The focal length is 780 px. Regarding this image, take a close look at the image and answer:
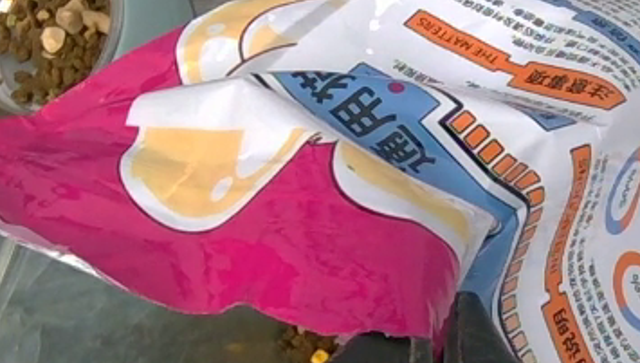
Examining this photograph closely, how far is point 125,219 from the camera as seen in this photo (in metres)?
0.147

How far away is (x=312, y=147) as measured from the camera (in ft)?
0.459

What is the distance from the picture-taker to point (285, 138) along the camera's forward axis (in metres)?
0.141

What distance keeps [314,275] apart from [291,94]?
3.7cm

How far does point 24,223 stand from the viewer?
15.3 cm

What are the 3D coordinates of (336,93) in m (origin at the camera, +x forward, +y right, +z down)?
(0.149, 0.004, -0.016)

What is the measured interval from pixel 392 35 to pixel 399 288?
0.058 m

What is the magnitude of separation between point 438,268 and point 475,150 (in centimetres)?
2.9

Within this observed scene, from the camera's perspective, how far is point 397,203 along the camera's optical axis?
0.134 m

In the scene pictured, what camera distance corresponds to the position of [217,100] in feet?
0.481

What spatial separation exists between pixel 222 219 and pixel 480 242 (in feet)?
0.150

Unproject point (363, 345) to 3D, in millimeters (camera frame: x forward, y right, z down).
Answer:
(111, 6, 23)

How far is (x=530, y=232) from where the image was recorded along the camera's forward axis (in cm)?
14.7

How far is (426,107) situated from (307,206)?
0.031 metres

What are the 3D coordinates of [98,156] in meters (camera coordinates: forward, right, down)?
(0.152, -0.039, -0.004)

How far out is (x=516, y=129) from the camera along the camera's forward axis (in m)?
0.147

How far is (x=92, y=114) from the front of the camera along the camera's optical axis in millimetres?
158
